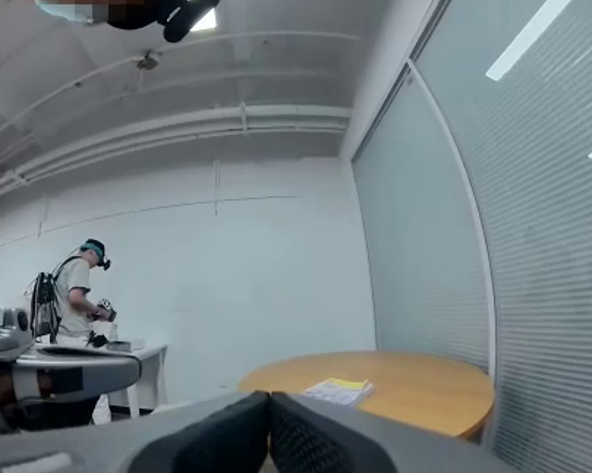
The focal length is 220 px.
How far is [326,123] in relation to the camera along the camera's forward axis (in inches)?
89.67

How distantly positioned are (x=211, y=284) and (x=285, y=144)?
72.30 inches

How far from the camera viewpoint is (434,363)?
2.629 ft

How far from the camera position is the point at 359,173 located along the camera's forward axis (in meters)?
2.118

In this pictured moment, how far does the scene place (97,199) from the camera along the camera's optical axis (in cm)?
215.3

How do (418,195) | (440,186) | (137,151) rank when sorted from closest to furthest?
(440,186)
(418,195)
(137,151)

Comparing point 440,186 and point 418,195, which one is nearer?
point 440,186

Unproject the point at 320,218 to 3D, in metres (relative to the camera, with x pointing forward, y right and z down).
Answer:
(2.312, 0.249, -0.183)

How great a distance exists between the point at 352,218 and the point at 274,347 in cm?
151.2

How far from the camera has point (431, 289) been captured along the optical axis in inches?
45.19

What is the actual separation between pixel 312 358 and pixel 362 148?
183.5cm

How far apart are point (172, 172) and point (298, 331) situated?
2.254 metres

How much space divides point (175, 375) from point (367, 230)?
225.4 cm

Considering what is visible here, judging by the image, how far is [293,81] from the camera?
247.1 cm

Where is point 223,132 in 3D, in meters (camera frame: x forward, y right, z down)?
(2.152, -0.709, -1.082)

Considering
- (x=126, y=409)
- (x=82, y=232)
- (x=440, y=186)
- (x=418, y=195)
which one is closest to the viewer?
(x=440, y=186)

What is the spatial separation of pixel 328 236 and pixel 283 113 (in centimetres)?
126.9

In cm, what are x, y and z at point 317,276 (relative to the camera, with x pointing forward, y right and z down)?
(209.0, 20.7, 37.3)

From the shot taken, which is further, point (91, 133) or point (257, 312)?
point (91, 133)

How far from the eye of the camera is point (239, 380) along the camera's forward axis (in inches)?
66.52

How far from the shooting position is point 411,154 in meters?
1.362

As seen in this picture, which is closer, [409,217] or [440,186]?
[440,186]

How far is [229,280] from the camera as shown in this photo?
1.995 meters
